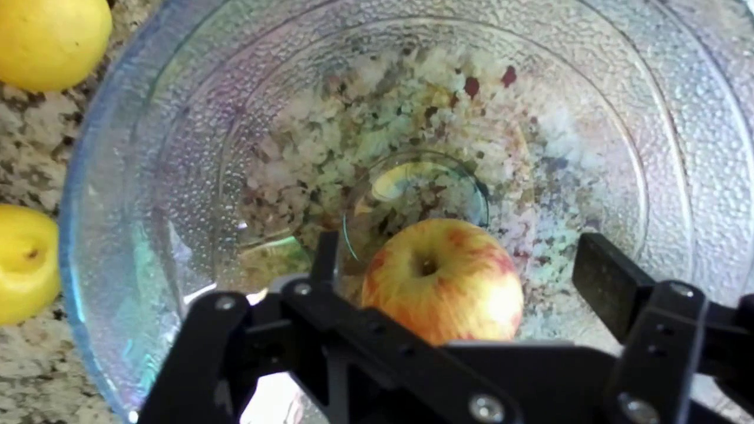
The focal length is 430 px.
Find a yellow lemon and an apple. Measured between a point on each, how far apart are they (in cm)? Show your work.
Yellow lemon: at (30, 275), depth ≈ 22.2 cm
Apple: at (440, 278), depth ≈ 20.9 cm
Gap across the image ≈ 20.9 cm
Depth gap = 22.2 − 20.9 = 1.3 cm
Distance = √(gap across the image² + depth gap²) = √(20.9² + 1.3²) = 20.9 cm
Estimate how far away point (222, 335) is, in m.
0.095
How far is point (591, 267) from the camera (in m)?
0.149
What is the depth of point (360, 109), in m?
0.244
